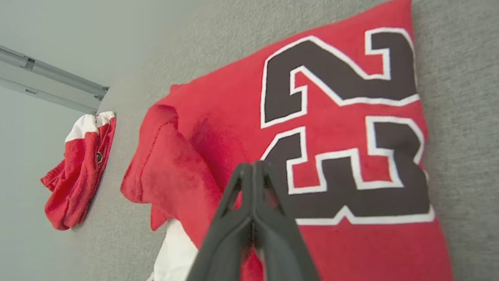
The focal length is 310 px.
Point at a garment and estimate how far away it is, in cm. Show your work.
Pixel: (70, 180)
Opposite edges: (52, 223), (98, 114)
Size in the image = sqrt((98 - 52)^2 + (223 - 114)^2) = 118 px
Real size: about 18.4 cm
Depth = focal length * real size / size in the image = 310 * 18.4 / 118 = 48.3 cm
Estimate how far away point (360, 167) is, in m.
0.128
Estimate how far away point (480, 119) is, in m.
0.128
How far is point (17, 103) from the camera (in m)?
1.033
